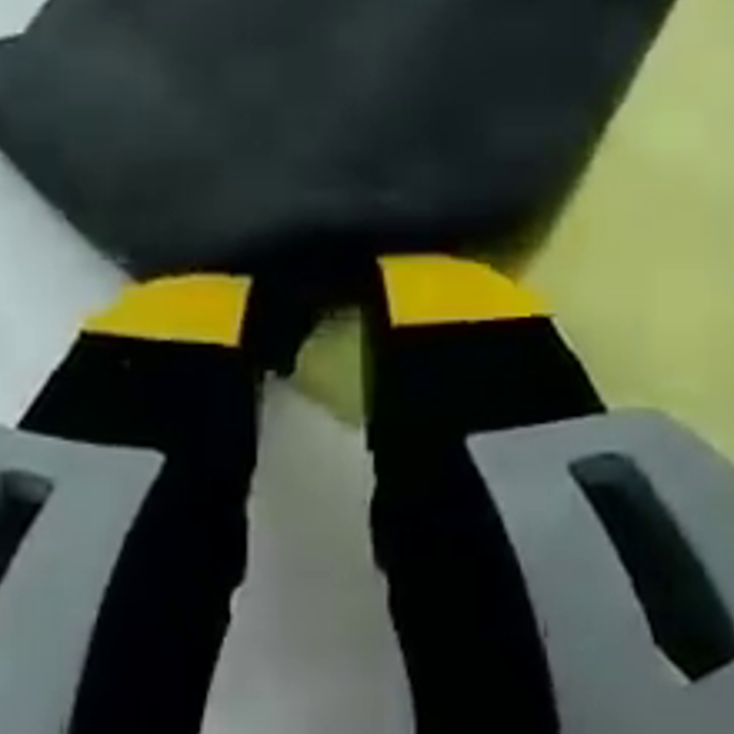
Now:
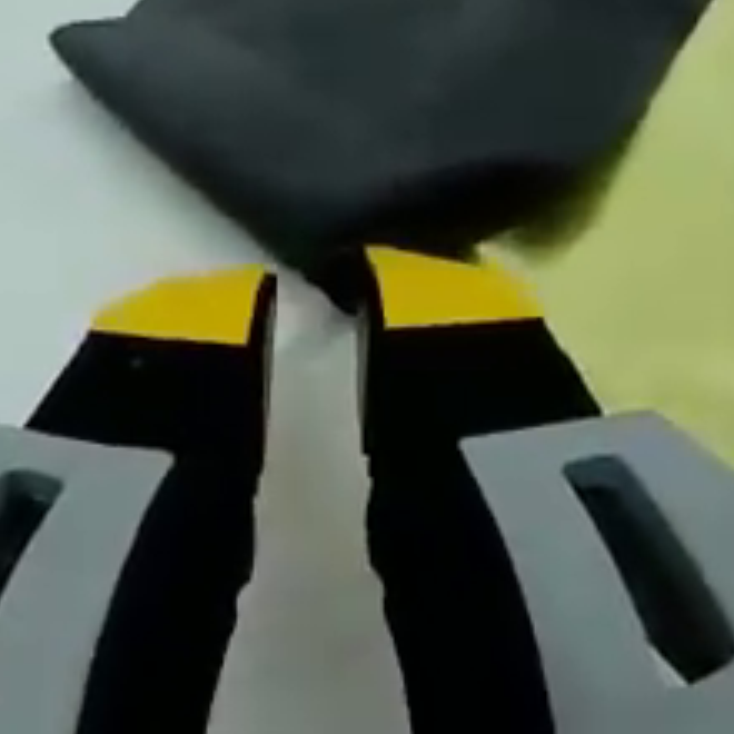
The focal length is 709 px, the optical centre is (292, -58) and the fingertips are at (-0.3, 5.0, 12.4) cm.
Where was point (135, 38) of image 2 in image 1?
[33, 59]
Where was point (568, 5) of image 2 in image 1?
out of view
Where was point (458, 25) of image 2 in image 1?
[391, 30]
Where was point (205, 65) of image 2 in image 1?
[108, 87]
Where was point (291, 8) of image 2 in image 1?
[206, 12]
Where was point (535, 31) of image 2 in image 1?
[481, 34]
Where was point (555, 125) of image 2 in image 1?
[508, 137]
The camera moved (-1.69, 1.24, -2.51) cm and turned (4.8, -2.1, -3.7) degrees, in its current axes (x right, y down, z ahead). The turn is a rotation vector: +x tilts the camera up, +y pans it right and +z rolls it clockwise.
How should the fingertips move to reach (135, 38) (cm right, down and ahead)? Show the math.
Same point in image 1: (33, 59)
Lens distortion: too large to triangulate
Depth by eye ≈ 19.2 cm
Right of the camera ≈ -4.4 cm
Down from the camera ≈ 2.7 cm
Offset = (right, down, depth) - fingertips = (-4.4, 2.7, 19.2) - (-0.3, 5.0, 12.4) = (-4.1, -2.3, 6.8) cm
If I closed now, would that point be between the fingertips? no
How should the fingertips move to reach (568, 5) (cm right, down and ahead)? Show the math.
Same point in image 1: out of view, so can't triangulate
Depth by eye ≈ 18.1 cm
Right of the camera ≈ 7.5 cm
Down from the camera ≈ 1.7 cm
Offset = (right, down, depth) - fingertips = (7.5, 1.7, 18.1) - (-0.3, 5.0, 12.4) = (7.8, -3.3, 5.7) cm
If I closed now, would that point be between the fingertips? no
